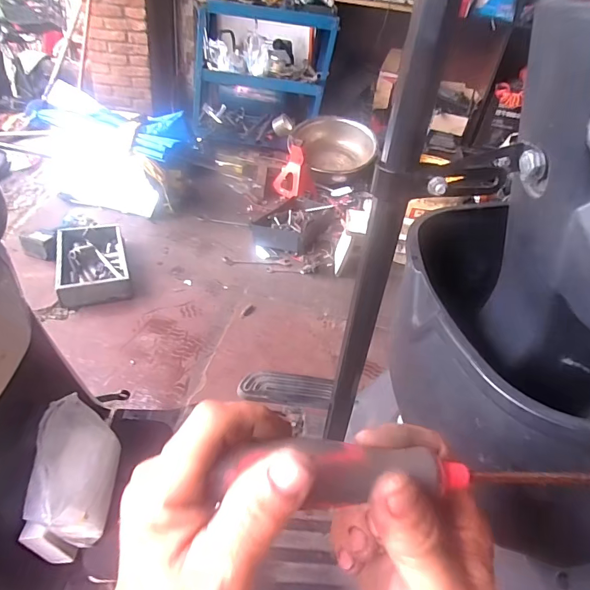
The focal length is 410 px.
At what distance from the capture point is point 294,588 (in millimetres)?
494

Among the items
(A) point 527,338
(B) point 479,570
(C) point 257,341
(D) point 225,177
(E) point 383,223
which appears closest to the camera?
(B) point 479,570

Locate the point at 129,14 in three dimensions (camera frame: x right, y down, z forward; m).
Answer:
(-0.880, -1.493, 2.127)

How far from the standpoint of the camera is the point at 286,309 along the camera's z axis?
4.511 ft

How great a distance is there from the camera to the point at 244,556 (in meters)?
0.159

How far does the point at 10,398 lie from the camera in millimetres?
390

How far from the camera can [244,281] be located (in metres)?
1.444

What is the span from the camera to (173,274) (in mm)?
1404

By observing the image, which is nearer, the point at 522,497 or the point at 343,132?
the point at 522,497

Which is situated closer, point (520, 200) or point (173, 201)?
point (520, 200)

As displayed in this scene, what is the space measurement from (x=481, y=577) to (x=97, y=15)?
262.9 centimetres

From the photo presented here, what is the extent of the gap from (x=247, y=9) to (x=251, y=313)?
5.031 ft

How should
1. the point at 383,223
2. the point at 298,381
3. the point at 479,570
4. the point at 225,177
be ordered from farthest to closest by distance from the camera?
the point at 225,177, the point at 298,381, the point at 383,223, the point at 479,570

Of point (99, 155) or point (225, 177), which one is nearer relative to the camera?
point (99, 155)

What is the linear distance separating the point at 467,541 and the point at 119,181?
180.5cm

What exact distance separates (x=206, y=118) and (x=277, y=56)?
0.500 metres

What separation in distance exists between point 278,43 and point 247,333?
1979mm

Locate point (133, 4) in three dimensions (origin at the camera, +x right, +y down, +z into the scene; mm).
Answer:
(-852, -1527, 2104)

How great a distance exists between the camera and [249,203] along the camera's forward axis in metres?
1.876

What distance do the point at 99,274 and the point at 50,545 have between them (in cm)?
102.6

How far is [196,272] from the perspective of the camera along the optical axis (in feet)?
4.717

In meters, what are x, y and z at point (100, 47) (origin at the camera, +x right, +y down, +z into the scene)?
(-1.061, -1.344, 2.173)

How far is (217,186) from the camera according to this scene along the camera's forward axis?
1.908 metres
